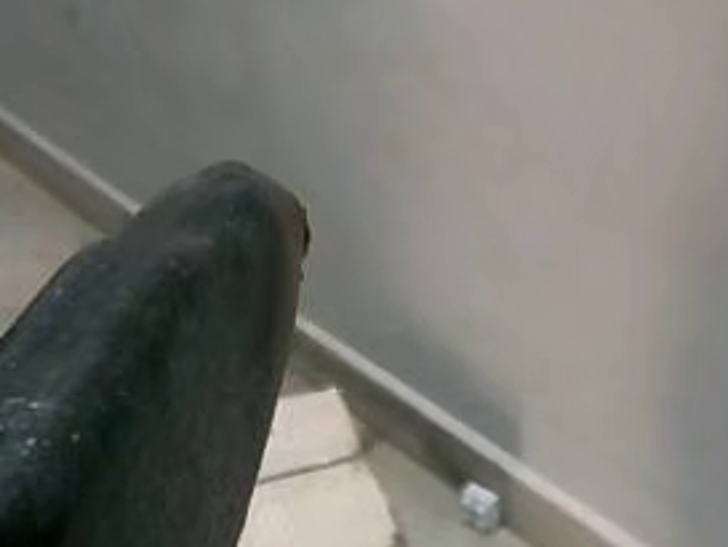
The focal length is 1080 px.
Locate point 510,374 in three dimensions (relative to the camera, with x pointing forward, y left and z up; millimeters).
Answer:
(982, -134, -91)

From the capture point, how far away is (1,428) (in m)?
0.07

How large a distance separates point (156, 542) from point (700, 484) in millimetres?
850

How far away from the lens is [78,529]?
6.6 centimetres

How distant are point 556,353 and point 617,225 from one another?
161 millimetres

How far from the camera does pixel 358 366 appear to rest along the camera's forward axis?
3.791 ft

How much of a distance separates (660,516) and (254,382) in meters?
0.88

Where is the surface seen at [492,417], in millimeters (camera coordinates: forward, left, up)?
(1037, -123, -135)

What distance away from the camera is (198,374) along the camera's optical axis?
8.1 cm

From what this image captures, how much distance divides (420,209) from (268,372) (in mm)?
881

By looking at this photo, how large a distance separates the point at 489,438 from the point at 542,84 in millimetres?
394

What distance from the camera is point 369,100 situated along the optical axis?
0.96 m

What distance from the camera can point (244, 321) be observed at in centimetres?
9.0

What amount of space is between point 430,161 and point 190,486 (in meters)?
0.86

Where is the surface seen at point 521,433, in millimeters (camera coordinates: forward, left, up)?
(1011, -147, -147)

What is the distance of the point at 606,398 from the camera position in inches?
35.41

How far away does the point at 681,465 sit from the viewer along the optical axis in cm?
86.7

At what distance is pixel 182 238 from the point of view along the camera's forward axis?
0.08 metres
